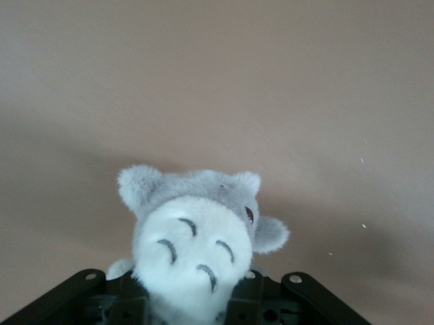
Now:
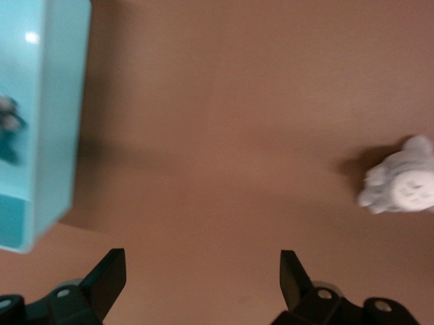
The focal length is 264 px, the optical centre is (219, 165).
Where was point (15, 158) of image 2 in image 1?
out of view
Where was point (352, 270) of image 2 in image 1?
out of view
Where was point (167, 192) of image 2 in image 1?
out of view
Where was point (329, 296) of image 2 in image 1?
on the gripper
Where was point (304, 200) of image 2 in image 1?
[90, 231]
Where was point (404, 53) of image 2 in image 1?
[222, 47]
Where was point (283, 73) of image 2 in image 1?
[61, 40]
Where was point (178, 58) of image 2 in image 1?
out of view
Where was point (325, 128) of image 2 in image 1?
[122, 126]
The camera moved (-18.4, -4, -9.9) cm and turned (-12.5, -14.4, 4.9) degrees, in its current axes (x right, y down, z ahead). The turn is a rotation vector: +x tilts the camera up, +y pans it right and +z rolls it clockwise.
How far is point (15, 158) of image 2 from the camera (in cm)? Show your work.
Same point in image 1: out of view, so can't triangulate
Depth by eye ≈ 38.6 cm
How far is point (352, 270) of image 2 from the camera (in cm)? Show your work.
Same point in image 1: out of view, so can't triangulate
Depth by eye ≈ 42.6 cm
